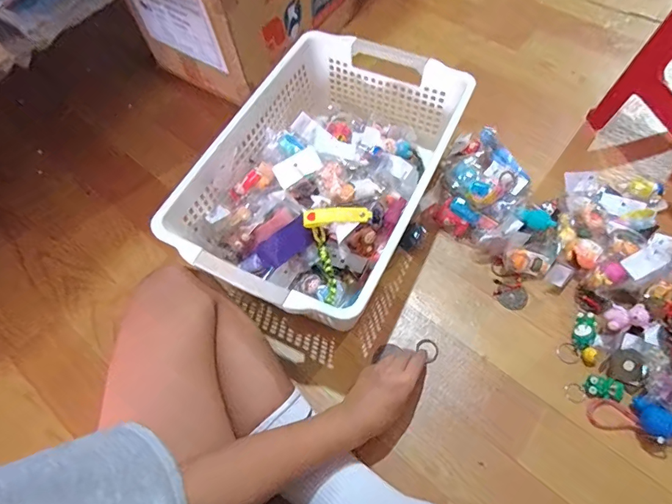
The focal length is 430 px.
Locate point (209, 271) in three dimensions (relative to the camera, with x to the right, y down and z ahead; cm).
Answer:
(-15.2, 2.3, 51.8)

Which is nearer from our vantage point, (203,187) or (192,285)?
(192,285)

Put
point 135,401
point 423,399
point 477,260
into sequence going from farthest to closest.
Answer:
point 477,260
point 423,399
point 135,401

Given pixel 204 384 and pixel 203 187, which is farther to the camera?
pixel 203 187

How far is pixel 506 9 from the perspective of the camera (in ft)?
2.973

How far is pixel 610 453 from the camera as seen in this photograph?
0.503 m

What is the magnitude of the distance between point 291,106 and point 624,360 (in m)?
0.605

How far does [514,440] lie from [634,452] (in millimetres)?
138

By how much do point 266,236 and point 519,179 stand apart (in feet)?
1.229

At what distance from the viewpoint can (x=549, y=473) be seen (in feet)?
1.647

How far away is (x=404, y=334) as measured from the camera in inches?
23.10

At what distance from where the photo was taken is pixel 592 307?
1.909 feet

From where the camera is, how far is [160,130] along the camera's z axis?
86.0cm

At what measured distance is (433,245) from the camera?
648 millimetres

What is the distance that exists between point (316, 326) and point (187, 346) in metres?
0.181

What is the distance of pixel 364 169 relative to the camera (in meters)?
0.615

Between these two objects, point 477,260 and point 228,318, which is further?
point 477,260

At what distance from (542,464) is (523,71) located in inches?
27.29

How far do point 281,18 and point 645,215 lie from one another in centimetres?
64.8

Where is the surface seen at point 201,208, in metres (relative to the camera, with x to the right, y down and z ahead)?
(-0.187, -0.060, 0.602)

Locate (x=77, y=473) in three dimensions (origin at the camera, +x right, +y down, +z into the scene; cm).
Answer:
(-15.5, 13.3, 26.2)

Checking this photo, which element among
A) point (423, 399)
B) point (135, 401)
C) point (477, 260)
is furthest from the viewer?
point (477, 260)

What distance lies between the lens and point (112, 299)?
652 mm
